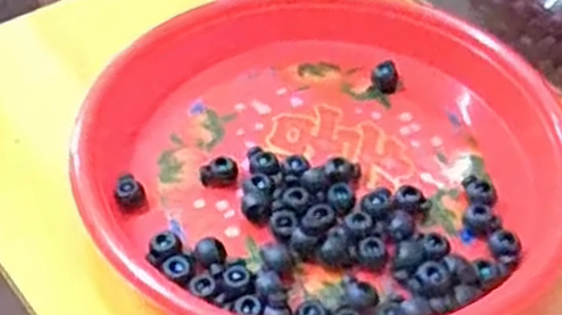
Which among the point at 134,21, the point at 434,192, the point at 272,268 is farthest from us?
the point at 134,21

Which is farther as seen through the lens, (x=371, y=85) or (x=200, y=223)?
(x=371, y=85)

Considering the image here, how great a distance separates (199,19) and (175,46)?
0.077ft

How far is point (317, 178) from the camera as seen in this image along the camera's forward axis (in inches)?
17.68

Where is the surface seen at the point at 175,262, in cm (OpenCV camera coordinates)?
(-5.0, 5.0, 41.6)

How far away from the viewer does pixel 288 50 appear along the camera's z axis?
538 millimetres

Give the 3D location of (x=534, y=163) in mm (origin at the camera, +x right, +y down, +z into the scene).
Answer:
(132, 3, 461)

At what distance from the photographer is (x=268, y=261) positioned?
1.373 ft

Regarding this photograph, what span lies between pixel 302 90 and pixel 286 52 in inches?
1.30

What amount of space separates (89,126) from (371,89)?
16.6cm

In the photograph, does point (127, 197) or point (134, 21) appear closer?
point (127, 197)

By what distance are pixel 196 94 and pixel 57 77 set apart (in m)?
0.092

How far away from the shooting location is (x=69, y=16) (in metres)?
0.571

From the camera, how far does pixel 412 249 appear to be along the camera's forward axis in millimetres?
424

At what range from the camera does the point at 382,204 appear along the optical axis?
0.445 m

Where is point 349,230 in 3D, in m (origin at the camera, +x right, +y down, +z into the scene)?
(0.033, 0.036, 0.430)

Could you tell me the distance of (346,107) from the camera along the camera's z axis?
0.509m

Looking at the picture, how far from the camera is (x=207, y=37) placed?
1.731 ft

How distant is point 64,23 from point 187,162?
0.504ft

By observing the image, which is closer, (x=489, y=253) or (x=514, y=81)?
(x=489, y=253)

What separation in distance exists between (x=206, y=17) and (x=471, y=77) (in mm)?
159

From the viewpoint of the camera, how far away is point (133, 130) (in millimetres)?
487

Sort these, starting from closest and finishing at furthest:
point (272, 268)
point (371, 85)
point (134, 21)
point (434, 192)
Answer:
1. point (272, 268)
2. point (434, 192)
3. point (371, 85)
4. point (134, 21)
